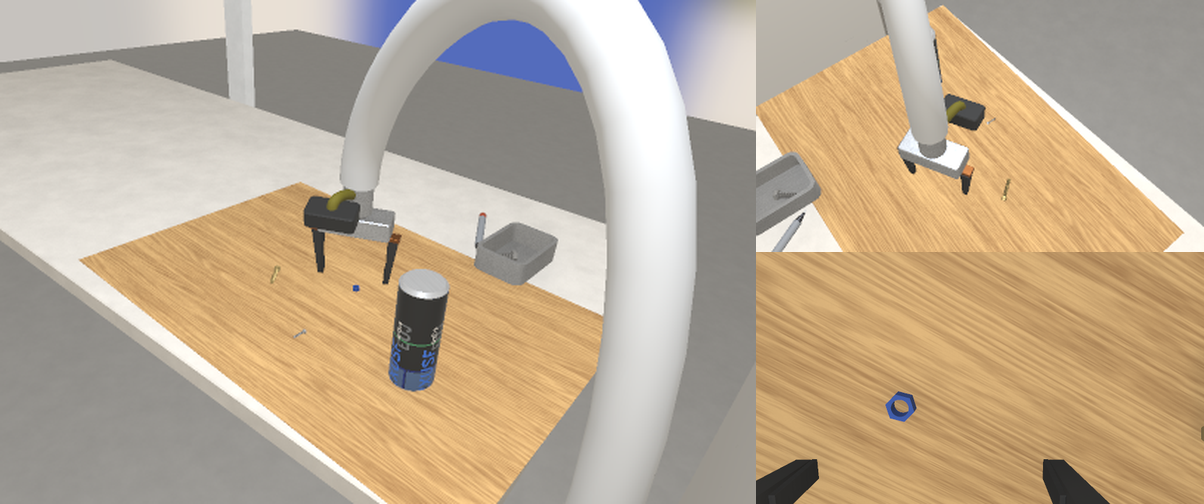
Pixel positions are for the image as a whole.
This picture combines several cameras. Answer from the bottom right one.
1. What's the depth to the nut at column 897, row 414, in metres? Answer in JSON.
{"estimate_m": 0.121}
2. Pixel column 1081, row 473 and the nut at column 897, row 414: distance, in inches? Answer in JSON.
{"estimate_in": 3.1}
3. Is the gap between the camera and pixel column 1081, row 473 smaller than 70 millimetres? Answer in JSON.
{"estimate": false}
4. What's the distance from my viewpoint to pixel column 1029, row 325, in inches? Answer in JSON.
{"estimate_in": 4.6}
